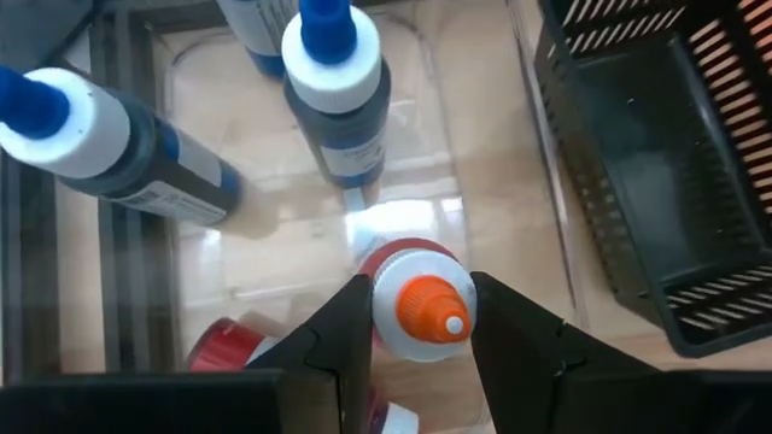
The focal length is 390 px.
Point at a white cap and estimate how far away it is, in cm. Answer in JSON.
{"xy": [85, 148], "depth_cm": 10.6}
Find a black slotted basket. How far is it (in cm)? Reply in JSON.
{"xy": [653, 65], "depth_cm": 21.4}
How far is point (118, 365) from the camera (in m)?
0.169
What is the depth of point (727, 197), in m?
0.202
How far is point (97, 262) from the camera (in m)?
0.193
